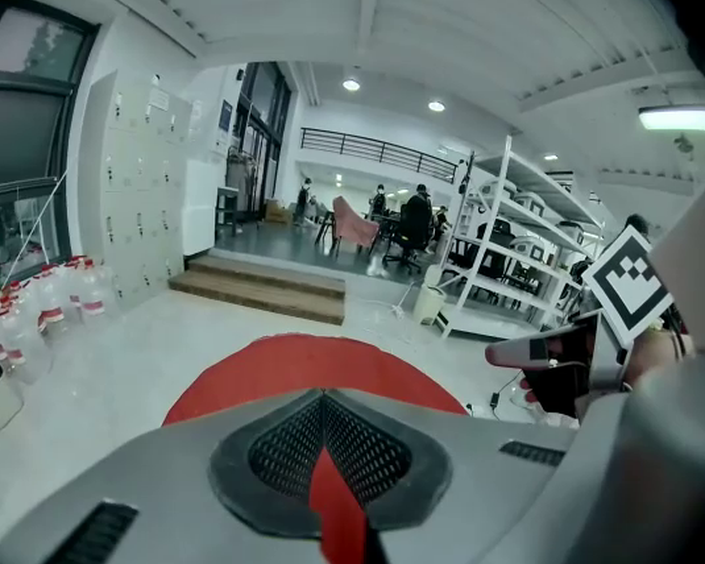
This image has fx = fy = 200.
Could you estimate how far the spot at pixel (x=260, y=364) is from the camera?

The camera is 30 cm from the spot at pixel (x=260, y=364).

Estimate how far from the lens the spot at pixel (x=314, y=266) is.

Roughly 215 cm.

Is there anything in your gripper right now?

Something red shows between the fingertips, but I can't tell whether I'm gripping it or just seeing it through the gap.

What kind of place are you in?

A large indoor office or workshop space

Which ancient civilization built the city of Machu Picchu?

The Inca

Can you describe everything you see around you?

I'm in a bright room with white walls, with pale lockers and a group of clear bottles on the left and a white shelving unit on the right. Wooden steps lead up to a raised area with chairs and a few people, below a railed balcony. Close to me there is a rounded red surface, and on the right a hand near a device carrying a black and white square marker.

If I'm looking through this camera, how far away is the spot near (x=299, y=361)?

Around 34 cm.

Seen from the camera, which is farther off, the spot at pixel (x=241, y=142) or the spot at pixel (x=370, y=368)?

The spot at pixel (x=241, y=142) is farther.

